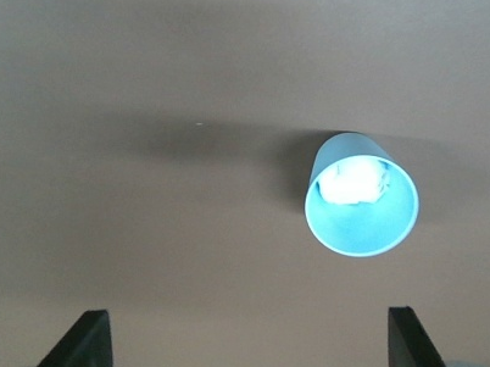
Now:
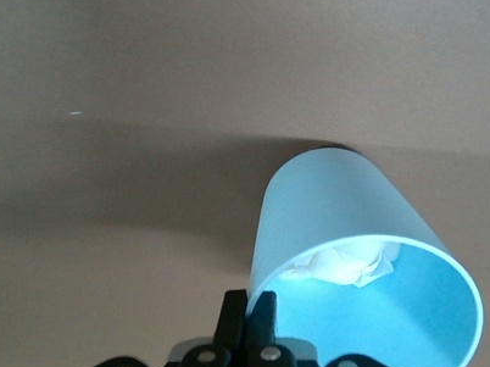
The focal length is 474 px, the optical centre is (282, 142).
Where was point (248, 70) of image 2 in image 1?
[304, 93]
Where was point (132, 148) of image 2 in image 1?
[242, 137]
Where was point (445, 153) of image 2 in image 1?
[412, 137]
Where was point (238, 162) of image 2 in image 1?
[299, 144]
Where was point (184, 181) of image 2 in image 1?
[269, 155]
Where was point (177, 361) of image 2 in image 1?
on the gripper
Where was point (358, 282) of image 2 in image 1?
[366, 207]
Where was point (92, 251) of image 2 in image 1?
[215, 198]
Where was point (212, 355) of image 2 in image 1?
on the gripper
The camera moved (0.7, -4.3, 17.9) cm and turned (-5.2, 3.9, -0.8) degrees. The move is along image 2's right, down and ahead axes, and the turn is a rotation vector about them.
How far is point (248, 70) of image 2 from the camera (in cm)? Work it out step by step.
Match in image 1: (304, 93)
Lens distortion: small
Corrected for the turn = (304, 93) rotated by (5.2, -3.9, 0.8) degrees = (273, 49)
Parallax in x = 273 - 248 = 25 px
Pixels from centre = 273 - 282 = -9 px
Depth = (focal length · move right - pixels from centre · move ahead) / parallax = (474 · 0.7 - (-9) · 17.9) / 25 = (331.8 - (-161.1)) / 25 = 492.9 / 25 = 19.7 cm
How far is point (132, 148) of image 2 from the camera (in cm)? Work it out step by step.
Match in image 1: (242, 137)
Lens distortion: small
Corrected for the turn = (242, 137) rotated by (5.2, -3.9, 0.8) degrees = (209, 93)
Parallax in x = 209 - 132 = 77 px
Pixels from centre = 209 - 282 = -73 px
Depth = (focal length · move right - pixels from centre · move ahead) / parallax = (474 · 0.7 - (-73) · 17.9) / 77 = (331.8 - (-1306.7)) / 77 = 1638.5 / 77 = 21.3 cm
